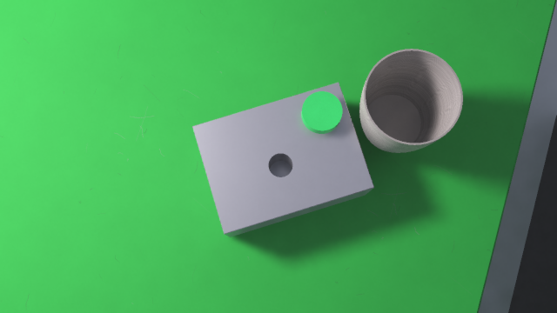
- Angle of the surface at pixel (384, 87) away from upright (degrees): 11
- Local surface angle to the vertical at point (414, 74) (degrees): 7
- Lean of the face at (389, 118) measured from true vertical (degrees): 90
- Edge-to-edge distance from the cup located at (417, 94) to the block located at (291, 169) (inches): 0.3
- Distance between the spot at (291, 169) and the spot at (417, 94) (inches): 5.2
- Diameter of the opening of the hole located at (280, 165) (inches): 0.8
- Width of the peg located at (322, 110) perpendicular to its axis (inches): 1.3
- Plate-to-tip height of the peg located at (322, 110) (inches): 0.5
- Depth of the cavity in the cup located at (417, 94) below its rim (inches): 3.6
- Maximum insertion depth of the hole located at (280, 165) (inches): 1.5
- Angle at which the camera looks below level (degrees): 80
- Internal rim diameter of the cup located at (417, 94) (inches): 2.9
